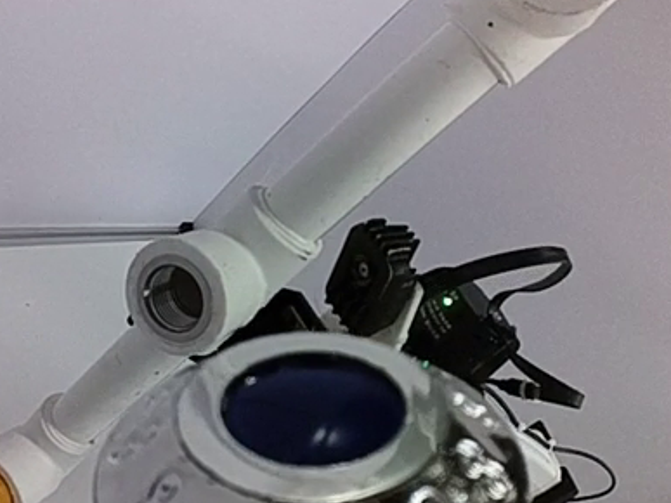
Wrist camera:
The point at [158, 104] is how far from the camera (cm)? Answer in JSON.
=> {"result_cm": 80}
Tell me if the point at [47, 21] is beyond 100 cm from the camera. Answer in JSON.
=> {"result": false}
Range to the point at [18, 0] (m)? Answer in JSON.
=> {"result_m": 0.50}
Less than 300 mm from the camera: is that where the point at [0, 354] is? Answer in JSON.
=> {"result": false}
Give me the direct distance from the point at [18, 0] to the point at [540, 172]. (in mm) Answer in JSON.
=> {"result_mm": 778}
